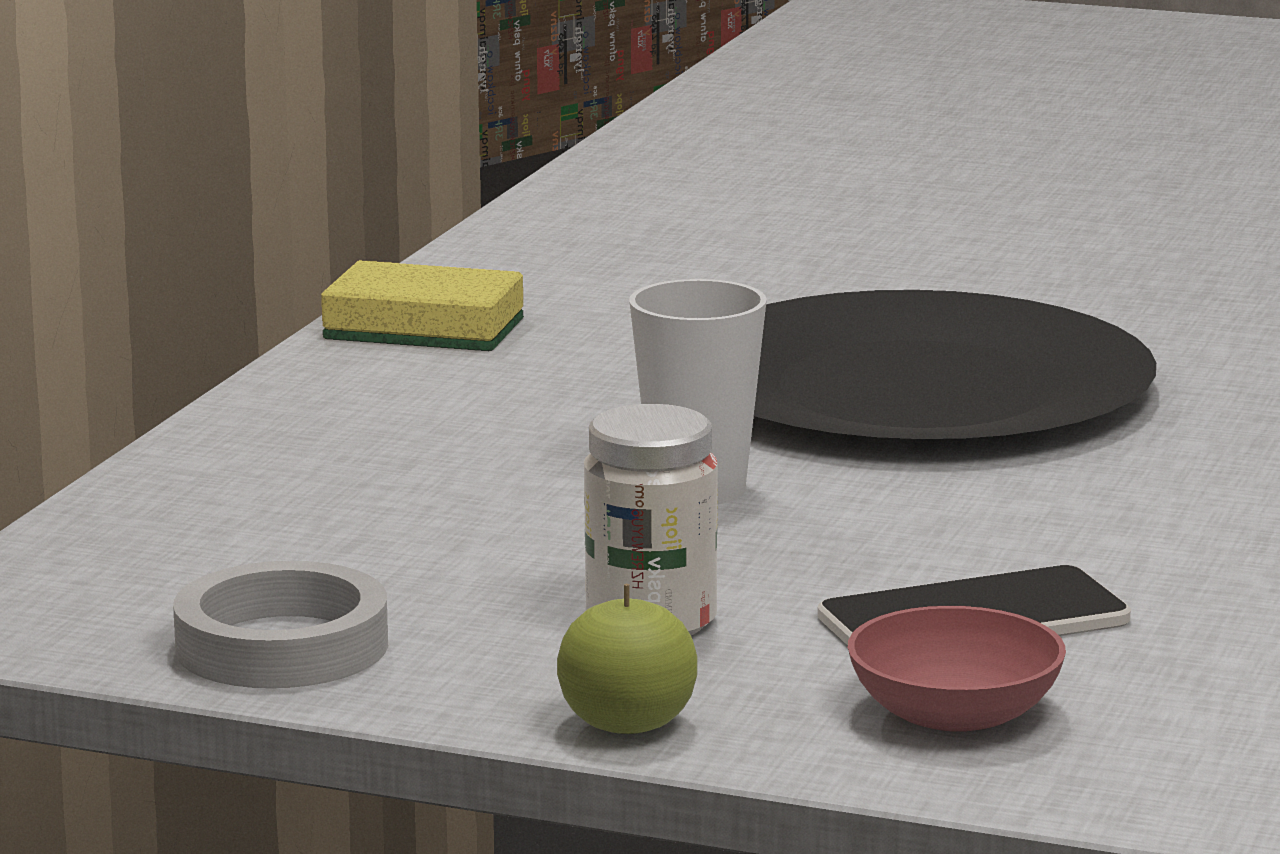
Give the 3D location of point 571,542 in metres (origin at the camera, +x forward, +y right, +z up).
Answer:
(1.915, -0.035, -0.059)

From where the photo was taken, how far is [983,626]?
5.709 feet

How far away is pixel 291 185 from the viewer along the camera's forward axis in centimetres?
294.8

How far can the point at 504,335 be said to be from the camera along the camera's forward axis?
2.231 metres

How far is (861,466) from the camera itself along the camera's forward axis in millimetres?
2020

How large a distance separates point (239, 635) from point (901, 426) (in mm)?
476

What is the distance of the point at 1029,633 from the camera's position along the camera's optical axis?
1.726m

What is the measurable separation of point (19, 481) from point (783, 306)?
2.074 ft

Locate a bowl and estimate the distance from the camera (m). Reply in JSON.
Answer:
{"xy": [956, 665], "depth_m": 1.738}

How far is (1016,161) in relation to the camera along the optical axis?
8.538ft

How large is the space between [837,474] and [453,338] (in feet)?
1.011

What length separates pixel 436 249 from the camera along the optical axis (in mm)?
2410

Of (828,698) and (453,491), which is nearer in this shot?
(828,698)

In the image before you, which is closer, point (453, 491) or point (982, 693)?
point (982, 693)

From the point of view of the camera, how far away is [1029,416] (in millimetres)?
2071

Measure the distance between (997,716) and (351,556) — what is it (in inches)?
15.21

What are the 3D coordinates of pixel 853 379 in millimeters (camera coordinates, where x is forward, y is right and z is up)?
(2146, 122, 27)

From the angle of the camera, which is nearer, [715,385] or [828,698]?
[828,698]
